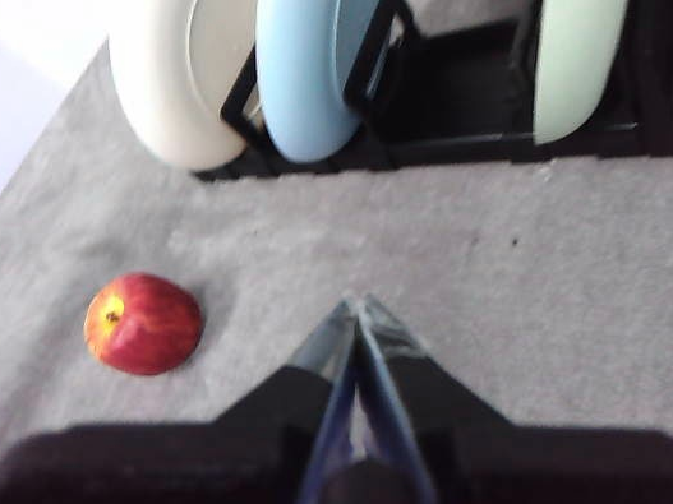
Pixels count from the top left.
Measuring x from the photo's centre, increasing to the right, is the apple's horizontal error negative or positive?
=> negative
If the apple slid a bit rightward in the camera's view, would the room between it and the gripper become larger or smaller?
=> smaller
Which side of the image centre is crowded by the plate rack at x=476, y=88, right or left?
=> right
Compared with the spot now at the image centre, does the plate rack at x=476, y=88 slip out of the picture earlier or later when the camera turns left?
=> earlier
